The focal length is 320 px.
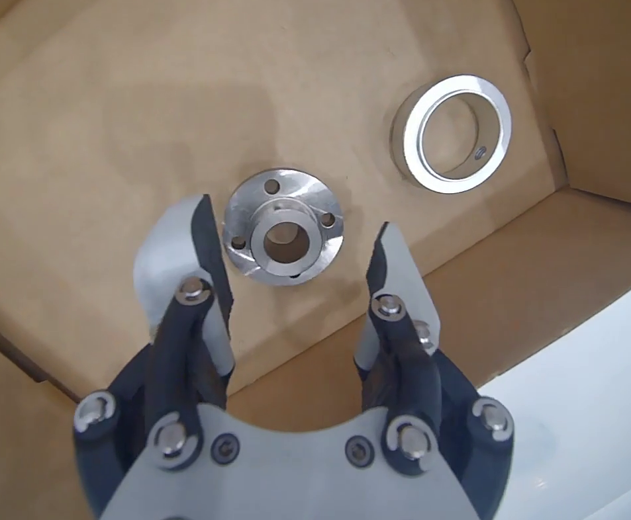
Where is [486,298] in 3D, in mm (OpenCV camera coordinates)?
(76, 17, 147)

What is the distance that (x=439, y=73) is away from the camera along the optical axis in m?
0.133

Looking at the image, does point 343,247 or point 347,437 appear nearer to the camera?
point 347,437

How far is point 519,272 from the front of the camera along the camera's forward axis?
147 millimetres

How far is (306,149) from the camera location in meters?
0.137

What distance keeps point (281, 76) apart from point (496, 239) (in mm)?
132

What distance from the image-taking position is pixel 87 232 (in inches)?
5.27

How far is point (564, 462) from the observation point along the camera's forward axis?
0.936 feet

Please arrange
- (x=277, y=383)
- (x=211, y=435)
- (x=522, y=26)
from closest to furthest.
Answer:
(x=211, y=435)
(x=522, y=26)
(x=277, y=383)

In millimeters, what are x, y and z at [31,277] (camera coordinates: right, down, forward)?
(-134, 9, 137)

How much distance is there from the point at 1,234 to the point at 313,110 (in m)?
0.152

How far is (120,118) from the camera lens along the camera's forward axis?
119 millimetres

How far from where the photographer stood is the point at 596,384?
9.72 inches

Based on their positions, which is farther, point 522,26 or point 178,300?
point 522,26

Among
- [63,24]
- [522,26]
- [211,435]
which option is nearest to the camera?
[211,435]

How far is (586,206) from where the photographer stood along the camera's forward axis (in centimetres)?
15.2

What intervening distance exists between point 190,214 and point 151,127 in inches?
2.39

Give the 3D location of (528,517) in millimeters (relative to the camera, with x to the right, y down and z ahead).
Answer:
(206, 249, 318)

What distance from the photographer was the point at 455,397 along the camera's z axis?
0.081 meters

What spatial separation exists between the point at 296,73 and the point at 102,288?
13.4 centimetres

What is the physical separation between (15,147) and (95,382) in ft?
0.406

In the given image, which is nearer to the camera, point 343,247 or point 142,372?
point 142,372

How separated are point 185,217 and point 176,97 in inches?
2.55
